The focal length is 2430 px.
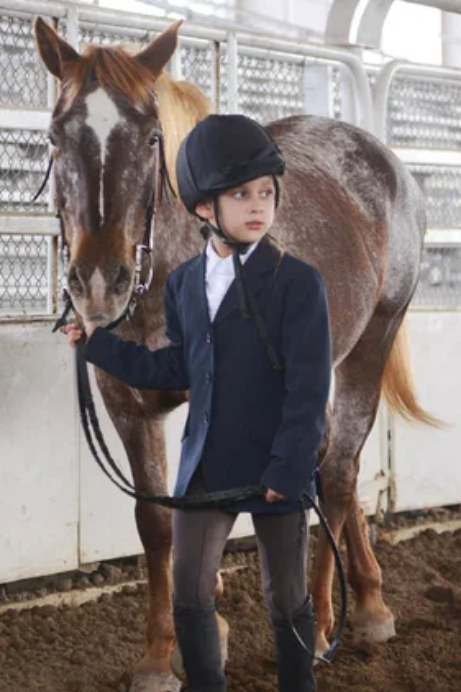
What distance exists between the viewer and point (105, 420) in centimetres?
822

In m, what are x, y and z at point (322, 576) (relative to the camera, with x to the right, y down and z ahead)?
(0.28, 0.70, 7.34)

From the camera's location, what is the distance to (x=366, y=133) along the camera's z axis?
318 inches

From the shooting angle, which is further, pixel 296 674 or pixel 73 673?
pixel 73 673

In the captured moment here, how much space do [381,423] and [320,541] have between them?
248cm

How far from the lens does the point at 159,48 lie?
235 inches

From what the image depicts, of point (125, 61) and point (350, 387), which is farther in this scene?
point (350, 387)

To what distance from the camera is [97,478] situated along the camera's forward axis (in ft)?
26.8

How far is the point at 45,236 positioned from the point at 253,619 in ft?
5.41

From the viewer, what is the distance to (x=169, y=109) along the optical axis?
6.20 meters

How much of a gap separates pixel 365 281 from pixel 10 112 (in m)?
1.33

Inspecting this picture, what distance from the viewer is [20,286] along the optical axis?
838 centimetres

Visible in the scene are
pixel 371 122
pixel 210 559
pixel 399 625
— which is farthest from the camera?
pixel 371 122

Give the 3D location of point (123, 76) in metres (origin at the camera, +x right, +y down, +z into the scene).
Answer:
(-0.25, -0.63, 5.71)

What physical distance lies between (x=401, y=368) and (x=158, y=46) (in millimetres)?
2909

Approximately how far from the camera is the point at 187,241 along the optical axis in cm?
641

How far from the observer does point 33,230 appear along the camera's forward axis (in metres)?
7.78

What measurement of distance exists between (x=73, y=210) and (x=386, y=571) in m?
3.62

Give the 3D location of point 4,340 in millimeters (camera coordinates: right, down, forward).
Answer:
(-713, -18, 7650)

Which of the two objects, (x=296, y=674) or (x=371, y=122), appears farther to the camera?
(x=371, y=122)

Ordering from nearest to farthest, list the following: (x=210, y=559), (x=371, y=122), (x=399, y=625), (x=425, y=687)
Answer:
(x=210, y=559)
(x=425, y=687)
(x=399, y=625)
(x=371, y=122)

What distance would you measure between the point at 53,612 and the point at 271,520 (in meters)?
2.72

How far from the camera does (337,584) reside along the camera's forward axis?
28.0ft
